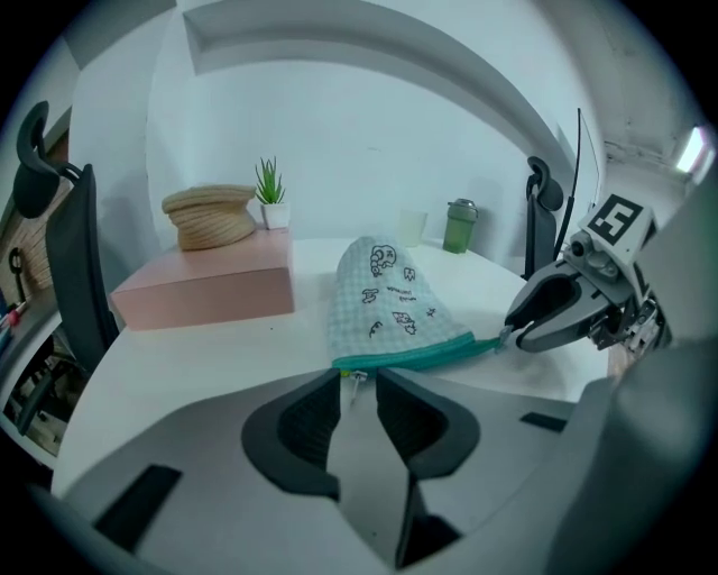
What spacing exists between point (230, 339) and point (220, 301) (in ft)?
0.14

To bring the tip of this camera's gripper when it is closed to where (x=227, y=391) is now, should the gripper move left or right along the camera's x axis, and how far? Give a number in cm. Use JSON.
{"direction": "left", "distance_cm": 11.0}

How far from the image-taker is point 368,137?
431mm

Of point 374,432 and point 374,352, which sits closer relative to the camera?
point 374,432

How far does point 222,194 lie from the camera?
17.8 cm

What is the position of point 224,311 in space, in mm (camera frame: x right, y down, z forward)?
(-146, 28, 159)

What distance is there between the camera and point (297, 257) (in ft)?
1.13

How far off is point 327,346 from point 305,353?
2.1cm

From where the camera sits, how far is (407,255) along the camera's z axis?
0.734 ft

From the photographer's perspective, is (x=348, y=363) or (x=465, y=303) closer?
(x=348, y=363)

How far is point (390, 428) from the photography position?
8.5cm

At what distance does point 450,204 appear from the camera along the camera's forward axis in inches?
16.67

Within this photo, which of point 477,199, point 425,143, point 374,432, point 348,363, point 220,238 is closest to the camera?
point 374,432

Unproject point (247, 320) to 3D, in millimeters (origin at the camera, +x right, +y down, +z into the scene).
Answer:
(-125, 39, 172)

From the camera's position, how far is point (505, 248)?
2.837ft

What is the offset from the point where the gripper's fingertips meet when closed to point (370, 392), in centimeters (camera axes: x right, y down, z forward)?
(0.2, 2.7, 0.6)

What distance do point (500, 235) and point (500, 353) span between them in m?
1.01

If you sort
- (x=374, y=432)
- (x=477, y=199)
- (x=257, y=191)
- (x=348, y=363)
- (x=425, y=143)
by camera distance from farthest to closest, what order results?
(x=477, y=199) → (x=425, y=143) → (x=257, y=191) → (x=348, y=363) → (x=374, y=432)

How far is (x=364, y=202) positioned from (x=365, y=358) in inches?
20.84

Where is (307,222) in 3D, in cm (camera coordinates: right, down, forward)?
(-15.9, -20.4, 51.6)

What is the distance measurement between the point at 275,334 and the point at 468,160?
888mm

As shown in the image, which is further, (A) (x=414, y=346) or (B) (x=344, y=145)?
(B) (x=344, y=145)

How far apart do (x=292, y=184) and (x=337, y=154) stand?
165mm

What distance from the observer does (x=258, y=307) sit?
0.563 ft

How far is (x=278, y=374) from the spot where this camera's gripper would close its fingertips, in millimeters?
76

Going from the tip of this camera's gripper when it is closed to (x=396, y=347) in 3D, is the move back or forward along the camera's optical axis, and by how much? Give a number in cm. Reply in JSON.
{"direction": "forward", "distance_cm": 2.6}

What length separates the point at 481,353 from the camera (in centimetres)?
14.1
